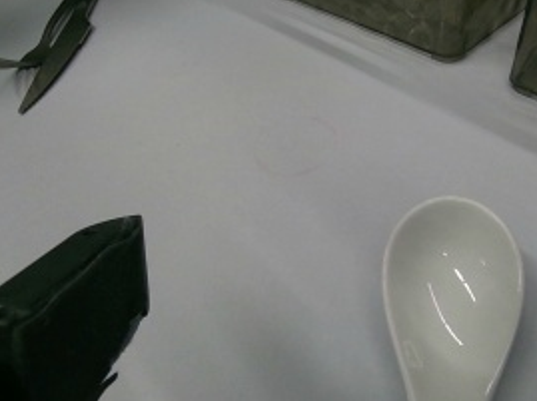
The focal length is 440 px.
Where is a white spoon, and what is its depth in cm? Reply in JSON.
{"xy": [454, 288], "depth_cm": 14.3}
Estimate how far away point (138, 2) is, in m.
0.334
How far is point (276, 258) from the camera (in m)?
0.166
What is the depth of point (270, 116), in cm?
22.1
